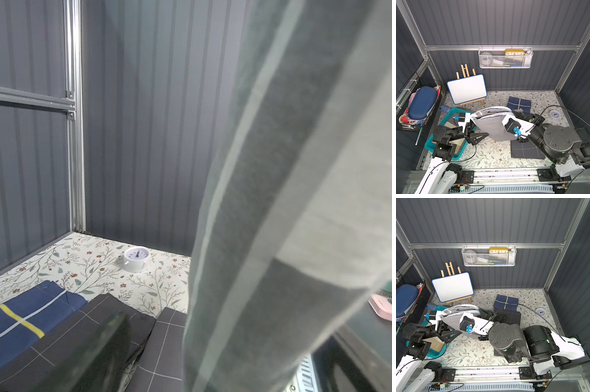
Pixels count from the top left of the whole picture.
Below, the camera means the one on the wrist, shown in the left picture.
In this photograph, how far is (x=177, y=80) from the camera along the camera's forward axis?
2.455ft

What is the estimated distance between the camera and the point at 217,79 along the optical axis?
28.21 inches

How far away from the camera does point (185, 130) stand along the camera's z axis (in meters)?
0.783

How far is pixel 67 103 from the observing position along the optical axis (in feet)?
2.645

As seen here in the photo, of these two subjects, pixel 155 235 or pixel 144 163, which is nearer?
pixel 144 163

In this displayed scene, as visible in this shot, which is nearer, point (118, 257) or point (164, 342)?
point (164, 342)

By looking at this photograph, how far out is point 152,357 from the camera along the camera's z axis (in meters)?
0.449

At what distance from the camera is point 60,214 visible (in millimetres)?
892

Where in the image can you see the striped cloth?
(294, 203)

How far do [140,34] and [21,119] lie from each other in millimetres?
435

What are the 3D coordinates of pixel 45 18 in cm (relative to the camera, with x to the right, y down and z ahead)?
(-44.2, -49.0, 69.5)

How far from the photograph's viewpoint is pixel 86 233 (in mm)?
950

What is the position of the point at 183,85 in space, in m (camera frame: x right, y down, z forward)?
(-0.036, -0.349, 0.747)

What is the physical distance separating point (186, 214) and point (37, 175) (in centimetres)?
50.2

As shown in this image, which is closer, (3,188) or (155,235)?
(3,188)

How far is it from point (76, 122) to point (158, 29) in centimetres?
42.0

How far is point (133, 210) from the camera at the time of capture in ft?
2.988

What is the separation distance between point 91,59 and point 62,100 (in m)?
0.167
